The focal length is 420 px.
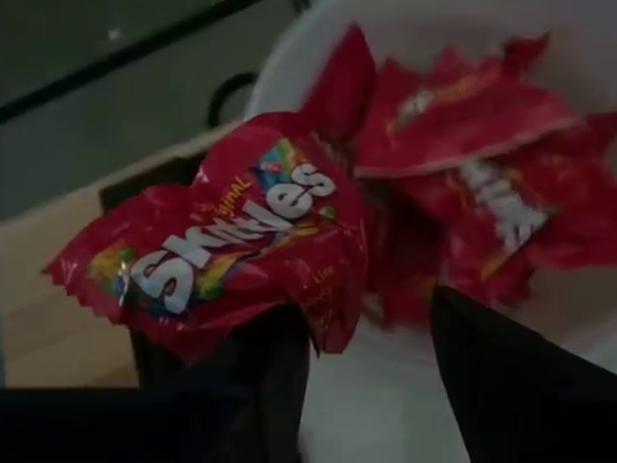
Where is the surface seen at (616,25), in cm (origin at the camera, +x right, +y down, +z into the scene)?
(10.3, -6.9, 13.1)

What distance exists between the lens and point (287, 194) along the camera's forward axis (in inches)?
4.06

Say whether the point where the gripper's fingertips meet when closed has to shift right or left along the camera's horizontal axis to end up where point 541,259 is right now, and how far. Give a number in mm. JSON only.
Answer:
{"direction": "right", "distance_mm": 53}

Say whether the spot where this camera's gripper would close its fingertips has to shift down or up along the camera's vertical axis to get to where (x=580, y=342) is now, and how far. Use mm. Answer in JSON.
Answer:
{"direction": "down", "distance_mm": 38}

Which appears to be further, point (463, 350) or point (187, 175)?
point (187, 175)

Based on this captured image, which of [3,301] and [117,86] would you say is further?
[117,86]

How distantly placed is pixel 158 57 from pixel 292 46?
1.495 m

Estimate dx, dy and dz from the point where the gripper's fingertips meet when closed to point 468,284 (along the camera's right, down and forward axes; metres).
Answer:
(0.033, -0.003, 0.021)

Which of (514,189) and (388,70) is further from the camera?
(388,70)

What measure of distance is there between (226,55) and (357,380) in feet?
4.476

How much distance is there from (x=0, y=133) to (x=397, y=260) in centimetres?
189.0

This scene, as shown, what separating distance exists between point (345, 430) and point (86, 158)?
149.6 centimetres

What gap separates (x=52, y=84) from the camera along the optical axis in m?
1.548

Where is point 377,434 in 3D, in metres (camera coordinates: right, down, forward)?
(0.038, 0.111, 0.223)

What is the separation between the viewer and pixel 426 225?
0.474ft

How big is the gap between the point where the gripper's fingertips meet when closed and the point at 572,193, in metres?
0.075

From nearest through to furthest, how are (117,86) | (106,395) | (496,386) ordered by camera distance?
(106,395), (496,386), (117,86)

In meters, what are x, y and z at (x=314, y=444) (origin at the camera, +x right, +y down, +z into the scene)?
(0.003, 0.119, 0.231)

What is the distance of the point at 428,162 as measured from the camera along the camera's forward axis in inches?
5.34

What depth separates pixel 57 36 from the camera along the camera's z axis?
1.585 meters

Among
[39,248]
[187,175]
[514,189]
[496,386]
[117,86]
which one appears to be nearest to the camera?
[496,386]

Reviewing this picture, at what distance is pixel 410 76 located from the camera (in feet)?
0.516

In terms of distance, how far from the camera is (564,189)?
4.97 inches

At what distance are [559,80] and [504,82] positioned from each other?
0.098 feet

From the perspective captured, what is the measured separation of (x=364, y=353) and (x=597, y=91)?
0.168m

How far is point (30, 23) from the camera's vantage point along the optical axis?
5.357ft

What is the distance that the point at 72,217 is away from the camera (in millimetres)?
304
